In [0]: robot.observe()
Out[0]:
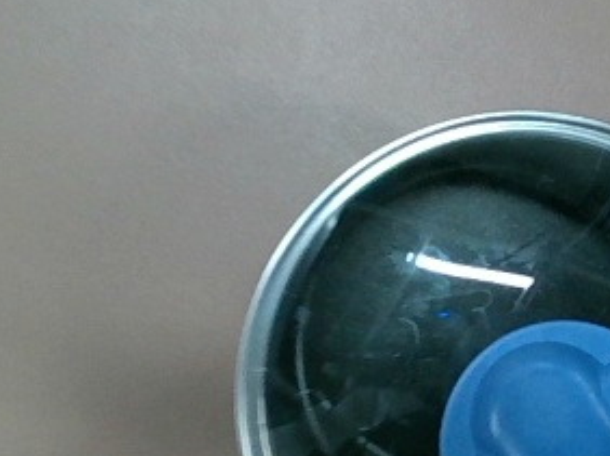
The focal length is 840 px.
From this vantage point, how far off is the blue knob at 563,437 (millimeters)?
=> 208 mm from the camera.
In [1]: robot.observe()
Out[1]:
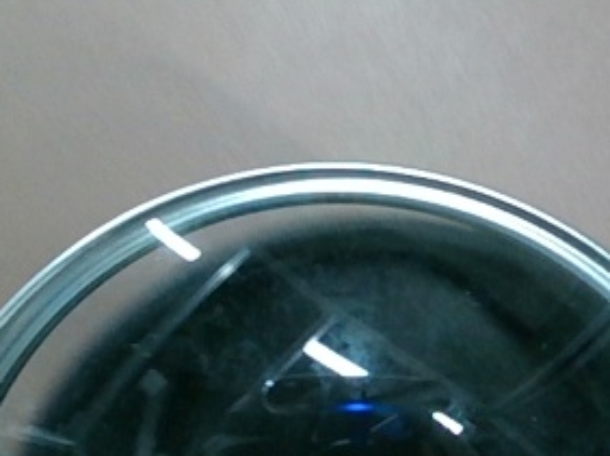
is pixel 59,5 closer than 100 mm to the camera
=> no
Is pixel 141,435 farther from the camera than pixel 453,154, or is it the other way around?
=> Pixel 453,154 is more distant.
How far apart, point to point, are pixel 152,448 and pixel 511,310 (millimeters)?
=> Best guess: 90 mm.
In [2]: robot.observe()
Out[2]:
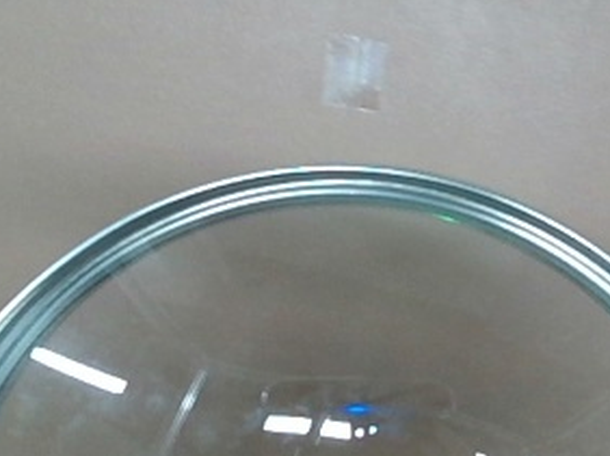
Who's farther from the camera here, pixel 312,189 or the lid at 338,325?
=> The lid at 338,325 sits farther back.
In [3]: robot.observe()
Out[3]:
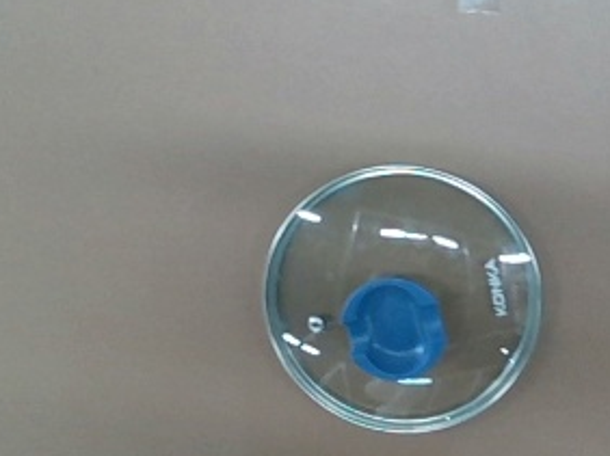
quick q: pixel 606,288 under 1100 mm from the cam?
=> yes
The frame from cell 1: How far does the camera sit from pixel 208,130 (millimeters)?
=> Maybe 267 mm.
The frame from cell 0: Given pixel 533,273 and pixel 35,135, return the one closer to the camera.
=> Pixel 533,273 sits closer.
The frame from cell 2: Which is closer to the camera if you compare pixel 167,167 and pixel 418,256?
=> Pixel 418,256 is closest.
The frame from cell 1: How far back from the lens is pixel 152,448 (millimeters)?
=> That's 200 mm.
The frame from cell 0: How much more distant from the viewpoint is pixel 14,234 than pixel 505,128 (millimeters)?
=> That's about 97 mm.
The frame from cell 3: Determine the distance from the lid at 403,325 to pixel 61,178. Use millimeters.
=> The distance is about 236 mm.
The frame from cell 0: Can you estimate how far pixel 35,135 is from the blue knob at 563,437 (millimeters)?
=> Close to 235 mm.
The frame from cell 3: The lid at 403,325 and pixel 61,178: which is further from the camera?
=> Pixel 61,178 is farther.
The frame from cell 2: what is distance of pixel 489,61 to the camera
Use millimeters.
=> Its depth is about 341 mm.
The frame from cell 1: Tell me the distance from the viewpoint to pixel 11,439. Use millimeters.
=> 192 mm from the camera.
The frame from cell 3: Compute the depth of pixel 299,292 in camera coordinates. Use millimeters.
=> Roughly 530 mm from the viewpoint.
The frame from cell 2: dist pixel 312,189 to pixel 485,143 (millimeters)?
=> Around 184 mm.
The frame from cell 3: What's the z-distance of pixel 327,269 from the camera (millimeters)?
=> Close to 523 mm.
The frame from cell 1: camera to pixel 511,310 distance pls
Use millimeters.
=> It's about 196 mm away.
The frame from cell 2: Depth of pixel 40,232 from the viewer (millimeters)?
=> About 373 mm.
